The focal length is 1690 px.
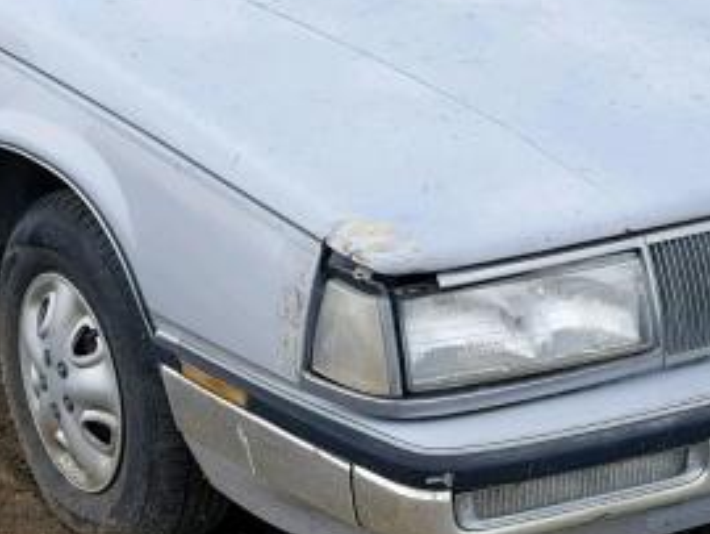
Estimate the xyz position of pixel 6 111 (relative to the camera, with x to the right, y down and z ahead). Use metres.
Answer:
(-0.69, -0.31, 3.32)

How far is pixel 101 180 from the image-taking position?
3.03 m

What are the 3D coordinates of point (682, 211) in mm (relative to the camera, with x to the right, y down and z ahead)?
(526, -89, 2721)

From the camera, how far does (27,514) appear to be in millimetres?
3578

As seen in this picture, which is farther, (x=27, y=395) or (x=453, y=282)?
(x=27, y=395)

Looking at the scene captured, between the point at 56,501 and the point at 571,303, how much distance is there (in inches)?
51.3

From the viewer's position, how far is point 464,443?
2573mm

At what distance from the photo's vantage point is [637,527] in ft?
9.30

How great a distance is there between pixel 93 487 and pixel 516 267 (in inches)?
45.2

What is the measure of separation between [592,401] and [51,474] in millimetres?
1304

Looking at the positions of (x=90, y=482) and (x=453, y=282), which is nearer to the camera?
(x=453, y=282)

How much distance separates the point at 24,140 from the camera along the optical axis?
10.6ft

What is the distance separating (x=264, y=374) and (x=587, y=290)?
530 millimetres

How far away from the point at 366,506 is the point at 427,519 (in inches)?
4.0

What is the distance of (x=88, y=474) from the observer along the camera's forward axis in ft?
11.0

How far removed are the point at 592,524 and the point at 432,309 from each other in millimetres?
477

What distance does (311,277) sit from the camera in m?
2.62

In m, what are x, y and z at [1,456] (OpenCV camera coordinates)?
(-0.79, 0.42, 3.83)

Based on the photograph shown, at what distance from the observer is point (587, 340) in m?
2.67

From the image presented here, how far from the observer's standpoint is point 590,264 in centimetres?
266

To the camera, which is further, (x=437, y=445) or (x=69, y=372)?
(x=69, y=372)
